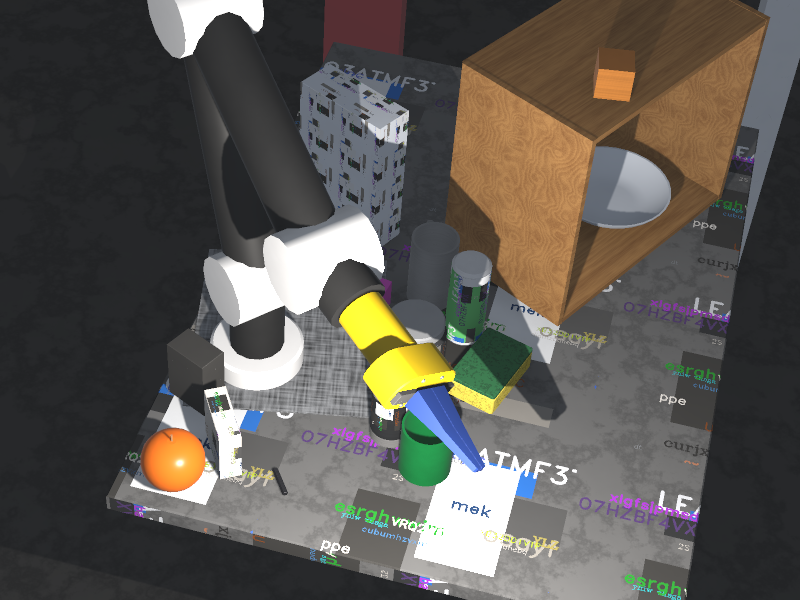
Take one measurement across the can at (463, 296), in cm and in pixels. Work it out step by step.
Physical span: about 5.3 cm
Opposite edges: (448, 295), (487, 300)
Span in the image = sqrt((487 - 448)^2 + (300 - 295)^2) = 39 px
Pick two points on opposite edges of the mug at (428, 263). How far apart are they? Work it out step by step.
Physical span: about 5.5 cm
Opposite edges: (410, 259), (450, 268)
Span in the image = sqrt((450 - 410)^2 + (268 - 259)^2) = 41 px
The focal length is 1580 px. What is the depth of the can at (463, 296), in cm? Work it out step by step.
Depth = focal length * physical span / span in the image = 1580 * 5.3 / 39 = 214.7 cm
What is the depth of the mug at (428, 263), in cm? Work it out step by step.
Depth = focal length * physical span / span in the image = 1580 * 5.5 / 41 = 212.0 cm
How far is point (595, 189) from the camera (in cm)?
235.1
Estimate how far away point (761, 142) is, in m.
3.116
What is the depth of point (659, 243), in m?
2.285
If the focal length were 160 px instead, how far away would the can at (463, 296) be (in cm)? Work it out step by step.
Depth = focal length * physical span / span in the image = 160 * 5.3 / 39 = 21.7 cm
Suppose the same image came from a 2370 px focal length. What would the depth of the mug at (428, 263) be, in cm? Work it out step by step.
Depth = focal length * physical span / span in the image = 2370 * 5.5 / 41 = 317.9 cm
